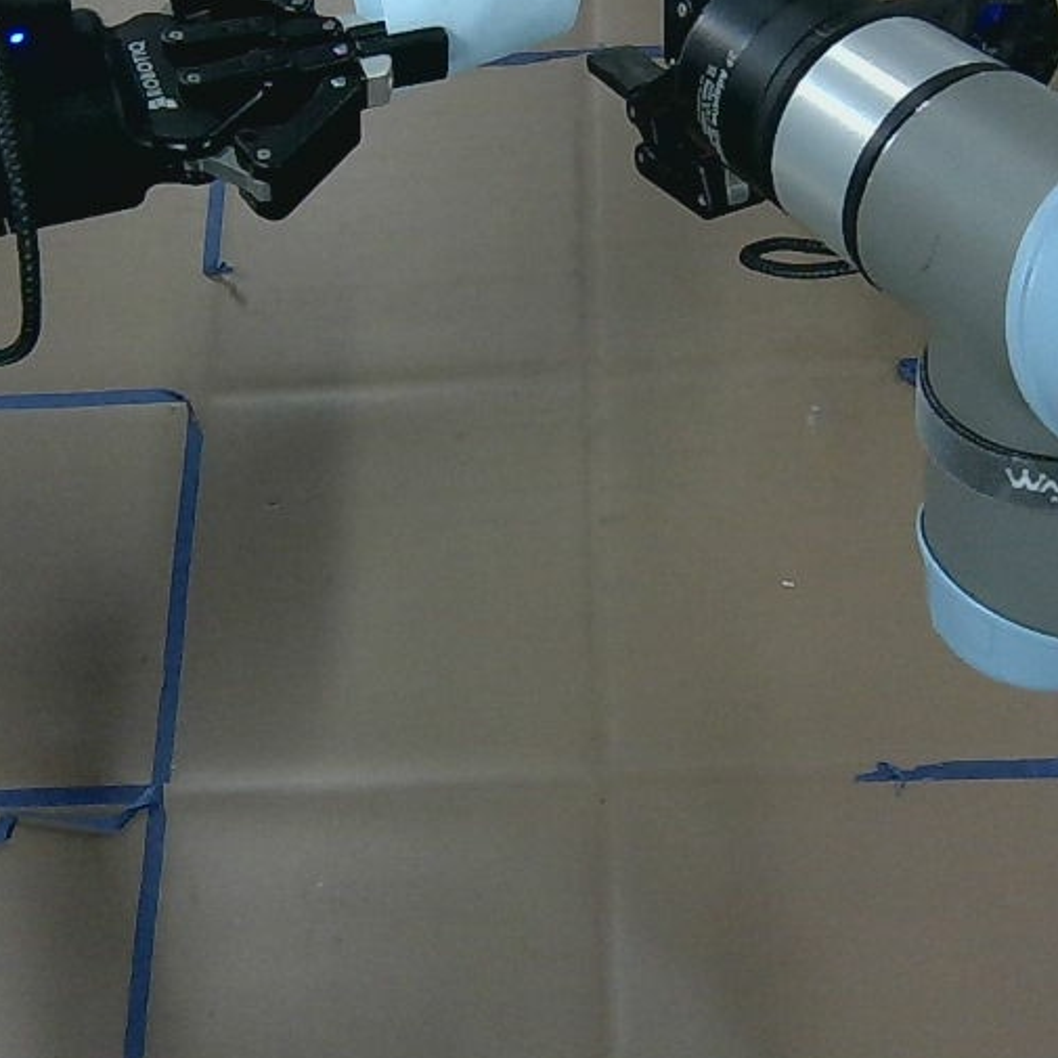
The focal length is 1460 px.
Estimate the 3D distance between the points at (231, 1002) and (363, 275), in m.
0.428
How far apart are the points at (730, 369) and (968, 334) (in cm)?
48.1
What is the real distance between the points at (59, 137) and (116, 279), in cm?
44.6
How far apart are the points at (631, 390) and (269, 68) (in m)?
0.389
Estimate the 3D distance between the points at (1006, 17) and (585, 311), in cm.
43.5
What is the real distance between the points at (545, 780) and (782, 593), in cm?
16.8
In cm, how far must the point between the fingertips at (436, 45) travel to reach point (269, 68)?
7.5
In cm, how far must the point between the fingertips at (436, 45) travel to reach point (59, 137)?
15.5
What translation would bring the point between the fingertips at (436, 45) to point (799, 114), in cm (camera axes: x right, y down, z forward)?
12.3, 5.4, -13.6
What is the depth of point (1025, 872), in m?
0.752
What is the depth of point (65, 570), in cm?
86.0
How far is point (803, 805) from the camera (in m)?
0.775
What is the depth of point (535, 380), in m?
0.890
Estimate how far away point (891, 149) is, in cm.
41.8
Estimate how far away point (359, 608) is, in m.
0.832
